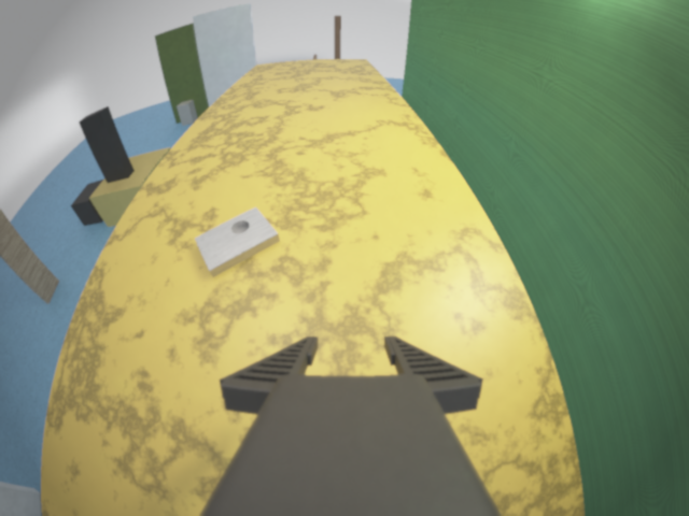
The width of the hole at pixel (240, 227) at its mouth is 0.8 in.
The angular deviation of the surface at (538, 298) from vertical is 0°.
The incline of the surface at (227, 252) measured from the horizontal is 1°.
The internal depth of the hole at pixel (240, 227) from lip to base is 0.3 in.
